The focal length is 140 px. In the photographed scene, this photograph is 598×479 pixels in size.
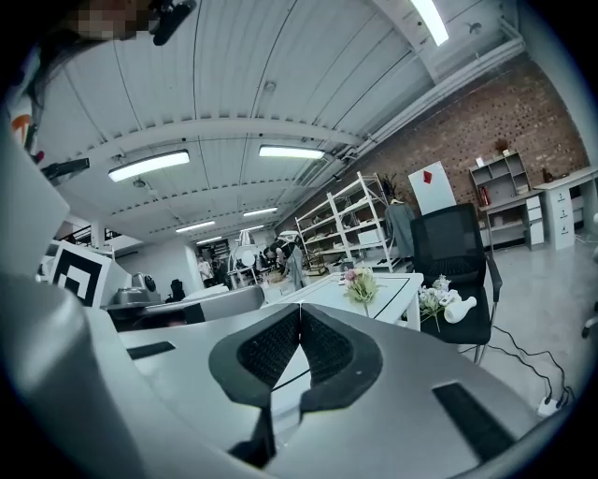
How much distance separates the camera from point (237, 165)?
8.029 ft

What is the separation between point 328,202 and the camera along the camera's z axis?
3377 mm

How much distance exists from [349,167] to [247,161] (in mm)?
2329

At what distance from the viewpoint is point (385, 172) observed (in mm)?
2443

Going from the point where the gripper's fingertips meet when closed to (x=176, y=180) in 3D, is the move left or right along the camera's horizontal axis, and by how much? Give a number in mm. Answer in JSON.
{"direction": "left", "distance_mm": 2321}

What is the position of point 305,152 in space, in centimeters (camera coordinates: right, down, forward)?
(7.0, -133.4, 214.2)

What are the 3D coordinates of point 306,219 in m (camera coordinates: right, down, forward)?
(0.176, -0.498, 4.789)

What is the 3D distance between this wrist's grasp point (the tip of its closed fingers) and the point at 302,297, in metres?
0.637

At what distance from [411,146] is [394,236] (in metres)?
1.639

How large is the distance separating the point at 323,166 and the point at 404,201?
1.839 m

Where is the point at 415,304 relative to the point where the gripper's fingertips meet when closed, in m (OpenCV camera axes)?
(0.452, 0.222, 0.321)

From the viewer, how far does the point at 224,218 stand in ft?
14.329

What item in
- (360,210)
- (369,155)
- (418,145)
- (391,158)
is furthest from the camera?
(360,210)

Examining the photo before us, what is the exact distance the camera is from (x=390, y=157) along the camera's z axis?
226.3cm

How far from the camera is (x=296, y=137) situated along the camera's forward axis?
87.11 inches

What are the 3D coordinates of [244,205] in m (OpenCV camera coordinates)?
(-1.819, -0.922, 4.324)

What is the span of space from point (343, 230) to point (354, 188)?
925 millimetres

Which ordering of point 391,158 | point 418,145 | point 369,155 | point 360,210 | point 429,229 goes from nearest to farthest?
point 429,229
point 418,145
point 391,158
point 369,155
point 360,210

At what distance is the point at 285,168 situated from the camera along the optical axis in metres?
3.165

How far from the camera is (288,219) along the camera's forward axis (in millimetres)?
5027

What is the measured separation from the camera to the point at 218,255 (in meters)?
4.426

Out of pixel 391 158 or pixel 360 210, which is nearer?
pixel 391 158

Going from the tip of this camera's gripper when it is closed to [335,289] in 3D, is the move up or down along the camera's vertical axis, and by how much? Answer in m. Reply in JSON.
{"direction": "down", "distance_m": 0.217}

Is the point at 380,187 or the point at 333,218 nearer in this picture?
the point at 380,187

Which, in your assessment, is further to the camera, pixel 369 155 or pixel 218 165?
pixel 369 155

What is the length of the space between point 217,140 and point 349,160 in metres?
2.696

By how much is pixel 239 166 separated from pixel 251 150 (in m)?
0.485
